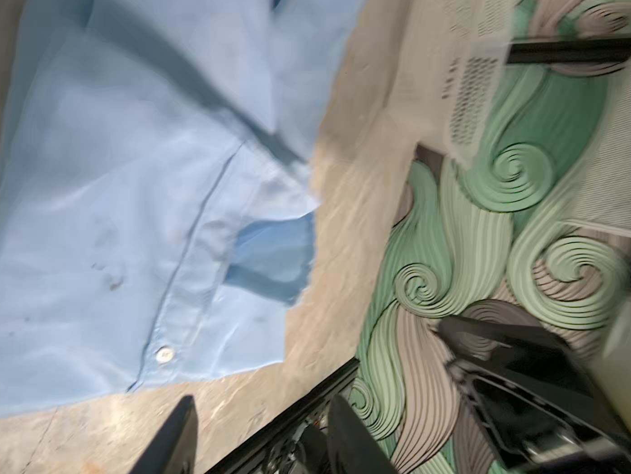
**For the log: distance between the spot at pixel (315, 318) and the spot at pixel (441, 39), in inches? No need to be exact.**
17

**For the log: distance between the spot at pixel (198, 63) and the spot at pixel (55, 252), in inches? No need to be exact.**
5

**For the log: distance between the spot at pixel (6, 379) and the spot at pixel (558, 407), in inches? No need to be exact.**
12

**distance camera the spot at pixel (6, 379)
Give it in inches. No need to be exact.**
5

**Estimate the camera's range to the spot at pixel (441, 39). Give it in inches. No need to be exact.**
18

**Looking at this photo, is the spot at pixel (198, 63) or the spot at pixel (315, 318) farther from where the picture was taken?**
spot at pixel (315, 318)

